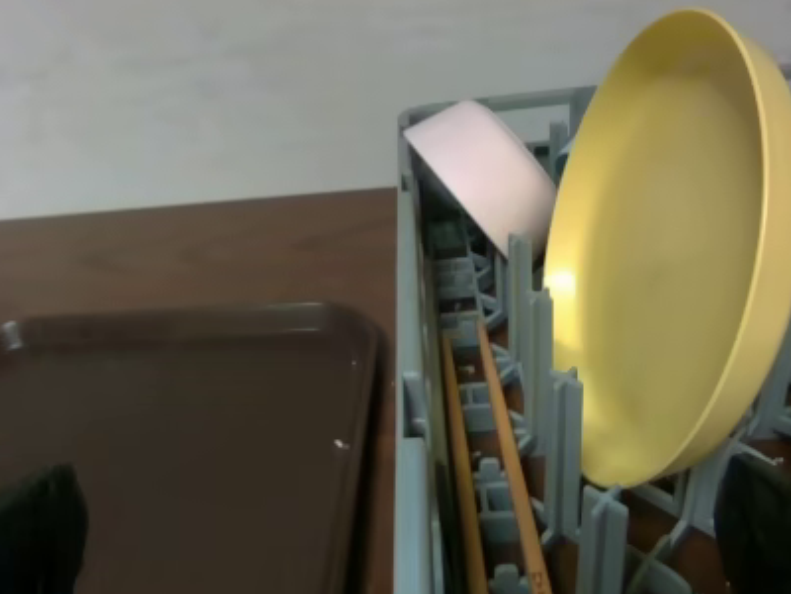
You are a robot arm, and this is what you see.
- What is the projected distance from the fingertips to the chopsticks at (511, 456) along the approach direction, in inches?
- about 6 in
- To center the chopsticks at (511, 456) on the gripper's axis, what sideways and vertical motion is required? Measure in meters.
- right 0.05 m, then down 0.12 m
